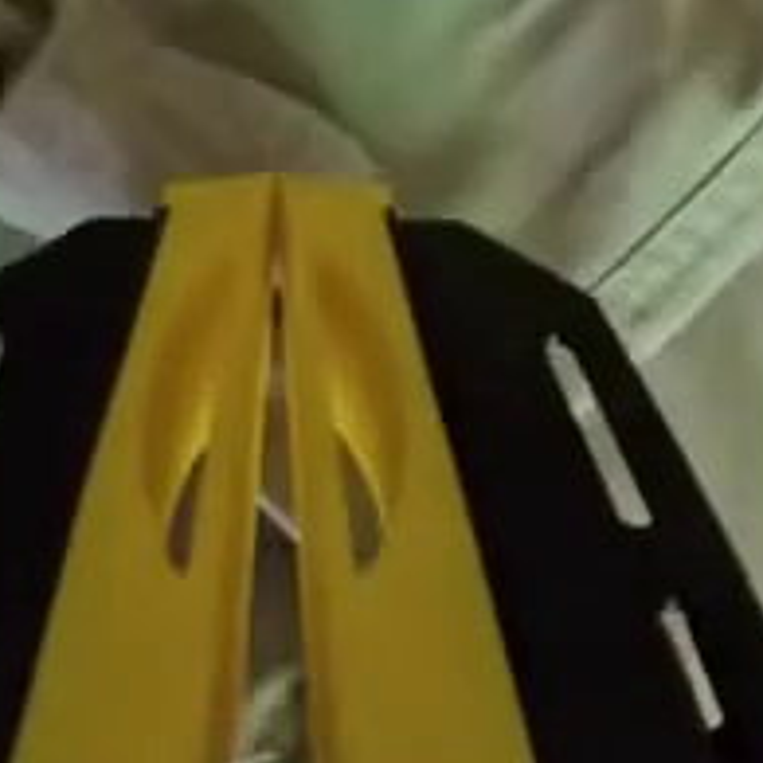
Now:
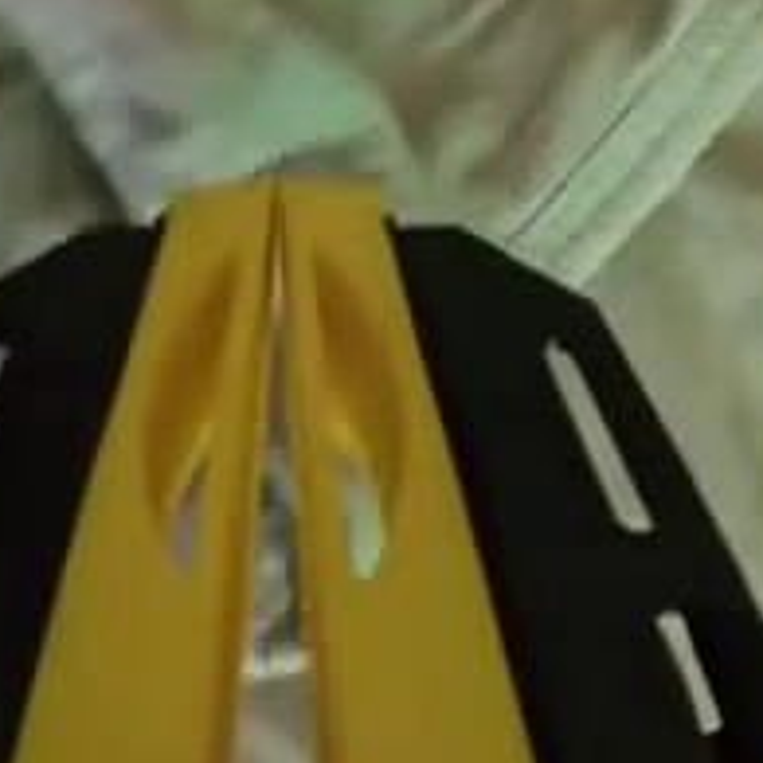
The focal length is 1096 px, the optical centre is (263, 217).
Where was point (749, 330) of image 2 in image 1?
out of view
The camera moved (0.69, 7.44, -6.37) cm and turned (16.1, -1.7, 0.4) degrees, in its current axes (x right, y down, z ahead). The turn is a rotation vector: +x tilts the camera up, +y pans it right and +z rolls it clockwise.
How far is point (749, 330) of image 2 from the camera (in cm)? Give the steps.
In image 1: out of view, so can't triangulate
Depth: about 25.8 cm
